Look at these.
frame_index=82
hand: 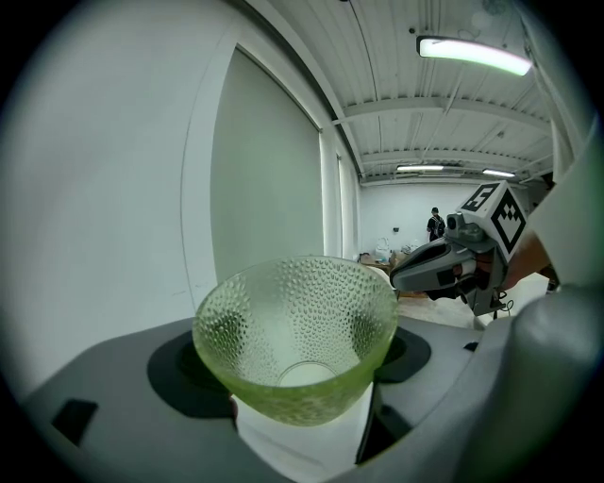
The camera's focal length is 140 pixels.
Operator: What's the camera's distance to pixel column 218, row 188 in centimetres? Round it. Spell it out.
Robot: Sixty centimetres.
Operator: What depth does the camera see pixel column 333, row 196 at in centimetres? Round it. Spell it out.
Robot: One hundred eighty-three centimetres.
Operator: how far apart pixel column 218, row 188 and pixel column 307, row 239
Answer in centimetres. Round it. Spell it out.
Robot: One hundred centimetres.
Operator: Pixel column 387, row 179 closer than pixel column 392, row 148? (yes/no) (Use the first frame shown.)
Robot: No.
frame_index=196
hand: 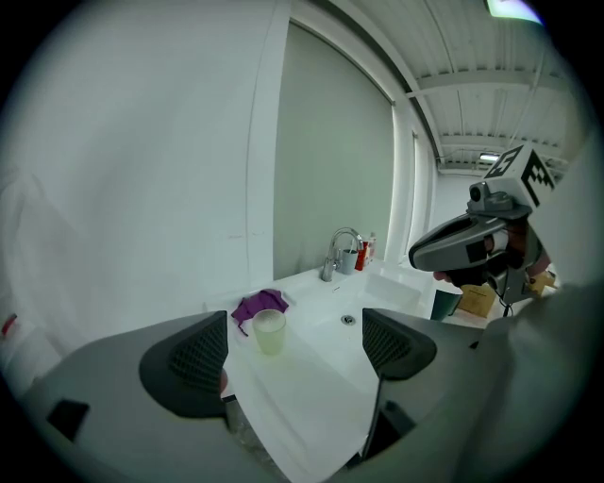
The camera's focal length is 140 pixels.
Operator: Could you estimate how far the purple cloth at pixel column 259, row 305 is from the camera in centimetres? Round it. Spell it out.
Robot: Forty-four centimetres.
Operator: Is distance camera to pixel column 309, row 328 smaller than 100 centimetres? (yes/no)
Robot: Yes.
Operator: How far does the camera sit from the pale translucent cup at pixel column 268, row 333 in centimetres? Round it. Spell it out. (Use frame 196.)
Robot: Twenty-seven centimetres.
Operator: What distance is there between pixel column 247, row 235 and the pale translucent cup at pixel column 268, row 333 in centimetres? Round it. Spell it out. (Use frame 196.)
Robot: Thirty-one centimetres.
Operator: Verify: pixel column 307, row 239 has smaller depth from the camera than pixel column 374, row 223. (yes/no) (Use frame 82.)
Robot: Yes.
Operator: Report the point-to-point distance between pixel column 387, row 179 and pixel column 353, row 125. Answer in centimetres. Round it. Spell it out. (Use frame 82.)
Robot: Two hundred thirty-one centimetres.
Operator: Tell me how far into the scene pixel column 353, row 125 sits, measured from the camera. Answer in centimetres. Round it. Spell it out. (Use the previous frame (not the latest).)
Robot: Two hundred five centimetres.
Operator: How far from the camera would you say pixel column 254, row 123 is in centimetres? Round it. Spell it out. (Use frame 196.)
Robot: Thirty-eight centimetres.
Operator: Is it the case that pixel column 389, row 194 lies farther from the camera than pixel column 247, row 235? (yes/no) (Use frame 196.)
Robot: Yes.
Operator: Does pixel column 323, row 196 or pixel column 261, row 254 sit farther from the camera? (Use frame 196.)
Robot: Pixel column 323, row 196.
